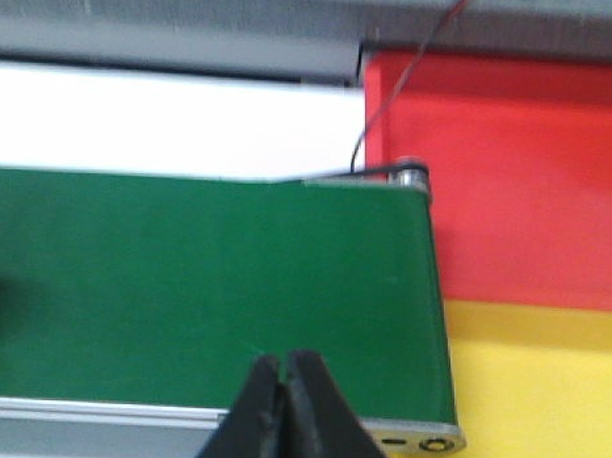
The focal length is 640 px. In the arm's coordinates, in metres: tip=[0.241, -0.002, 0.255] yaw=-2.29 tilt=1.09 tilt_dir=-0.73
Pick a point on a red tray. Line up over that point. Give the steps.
Red tray: at (569, 167)
Going straight down, the gripper lands: below the picture
Gap right in the picture ≈ 0.216 m
Gap up in the picture ≈ 0.314 m
Picture right, in the arm's axes = (cos(yaw), sin(yaw)) = (cos(-2.29), sin(-2.29)) = (-0.659, -0.752)
Picture up, in the arm's axes = (-sin(yaw), cos(yaw)) = (0.752, -0.659)
Move = gap right × picture right + gap up × picture up = 0.216 × (-0.659, -0.752) + 0.314 × (0.752, -0.659) = (0.094, -0.369) m
Target = tip + move = (0.241, -0.002) + (0.094, -0.369) = (0.335, -0.371) m
Length of the move = √(0.094² + (-0.369)²) = 0.381 m
Lined up before the move (within 0.02 m)? 0.381 ≥ 0.02, so no
